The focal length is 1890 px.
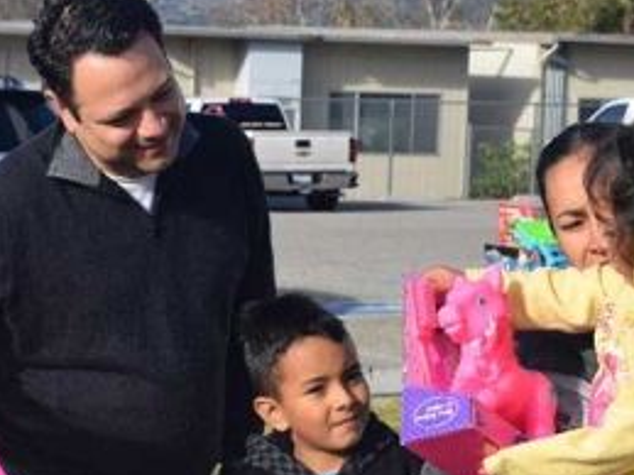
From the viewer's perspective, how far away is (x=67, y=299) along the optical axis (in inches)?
129

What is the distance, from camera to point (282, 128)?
28.5 m

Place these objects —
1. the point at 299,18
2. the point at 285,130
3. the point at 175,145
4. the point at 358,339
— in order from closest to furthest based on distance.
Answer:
the point at 175,145 < the point at 358,339 < the point at 285,130 < the point at 299,18

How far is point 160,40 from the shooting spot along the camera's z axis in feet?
10.3

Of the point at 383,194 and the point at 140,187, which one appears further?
the point at 383,194

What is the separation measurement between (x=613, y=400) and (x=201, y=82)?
34.0m

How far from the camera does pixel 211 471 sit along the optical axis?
3.49 metres

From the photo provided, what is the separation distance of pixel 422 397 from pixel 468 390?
0.11m

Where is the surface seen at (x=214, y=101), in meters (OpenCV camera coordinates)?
(-1.67, -2.20, 30.61)

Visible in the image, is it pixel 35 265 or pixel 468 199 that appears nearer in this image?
pixel 35 265

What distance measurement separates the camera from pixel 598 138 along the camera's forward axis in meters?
3.17

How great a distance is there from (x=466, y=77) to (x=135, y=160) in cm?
3529

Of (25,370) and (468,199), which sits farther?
(468,199)

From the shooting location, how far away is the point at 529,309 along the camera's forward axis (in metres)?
2.77

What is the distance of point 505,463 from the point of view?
2.46 m

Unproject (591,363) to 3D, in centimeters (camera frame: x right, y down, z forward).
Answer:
(41, 19, 282)

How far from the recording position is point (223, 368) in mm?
3424

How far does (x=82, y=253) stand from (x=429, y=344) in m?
0.84

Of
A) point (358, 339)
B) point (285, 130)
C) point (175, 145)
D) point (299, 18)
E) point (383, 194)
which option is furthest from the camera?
point (299, 18)

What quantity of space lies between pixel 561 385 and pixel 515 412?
180mm

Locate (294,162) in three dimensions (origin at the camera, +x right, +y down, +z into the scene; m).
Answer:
(-0.33, -1.10, 27.80)

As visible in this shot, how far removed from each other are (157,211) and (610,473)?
116cm

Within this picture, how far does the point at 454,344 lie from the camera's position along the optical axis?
2659mm
